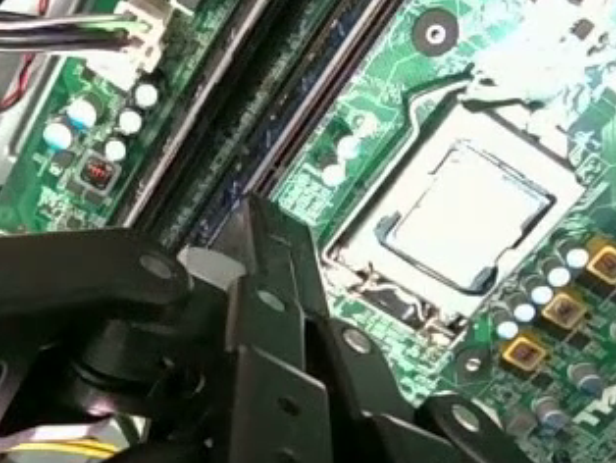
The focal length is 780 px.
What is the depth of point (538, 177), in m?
0.214
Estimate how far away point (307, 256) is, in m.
0.153
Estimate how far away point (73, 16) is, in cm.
17.0
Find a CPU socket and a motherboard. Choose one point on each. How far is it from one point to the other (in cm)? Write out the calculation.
CPU socket: pixel (471, 195), depth: about 21.8 cm
Motherboard: pixel (542, 114), depth: about 20.7 cm
Difference across the image: about 2.5 cm
Depth difference = 21.8 - 20.7 = 1.1 cm
Total distance = sqrt(difference across the image^2 + depth difference^2) = sqrt(2.5^2 + 1.1^2) = 2.7 cm
